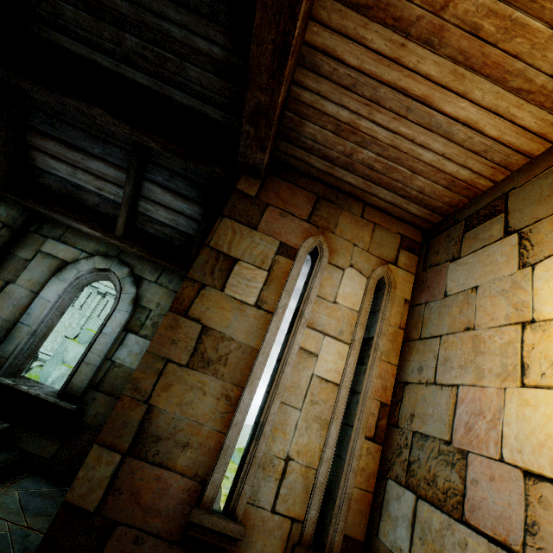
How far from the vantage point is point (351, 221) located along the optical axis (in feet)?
12.1

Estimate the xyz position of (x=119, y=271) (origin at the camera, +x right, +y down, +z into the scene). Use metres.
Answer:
(-2.59, -0.08, 4.56)

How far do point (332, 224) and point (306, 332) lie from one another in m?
1.47

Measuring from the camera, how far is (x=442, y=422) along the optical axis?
2285mm

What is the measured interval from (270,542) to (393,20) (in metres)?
4.35

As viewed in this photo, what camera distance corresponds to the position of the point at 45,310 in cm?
412

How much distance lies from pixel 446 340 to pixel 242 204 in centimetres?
265

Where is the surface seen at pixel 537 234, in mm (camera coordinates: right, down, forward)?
(2064, -331, 2184)

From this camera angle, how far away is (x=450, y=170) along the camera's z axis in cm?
295

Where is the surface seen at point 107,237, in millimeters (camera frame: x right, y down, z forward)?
(-2685, -625, 4395)

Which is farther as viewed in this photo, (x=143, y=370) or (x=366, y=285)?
(x=366, y=285)

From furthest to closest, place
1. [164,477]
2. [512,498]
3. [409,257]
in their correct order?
1. [409,257]
2. [164,477]
3. [512,498]

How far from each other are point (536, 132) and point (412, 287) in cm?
188

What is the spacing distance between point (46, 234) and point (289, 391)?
4643 millimetres

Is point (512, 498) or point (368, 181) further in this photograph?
point (368, 181)

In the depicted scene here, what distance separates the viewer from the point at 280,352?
10.3 ft

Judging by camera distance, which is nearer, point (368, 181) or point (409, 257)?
point (368, 181)

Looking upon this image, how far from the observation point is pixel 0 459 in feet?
10.6

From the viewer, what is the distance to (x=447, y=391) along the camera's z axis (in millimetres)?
2375

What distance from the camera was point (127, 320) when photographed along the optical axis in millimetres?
4363

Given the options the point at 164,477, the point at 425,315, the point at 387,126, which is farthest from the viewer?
the point at 425,315

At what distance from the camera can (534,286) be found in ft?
6.67

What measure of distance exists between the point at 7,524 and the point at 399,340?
4388 millimetres
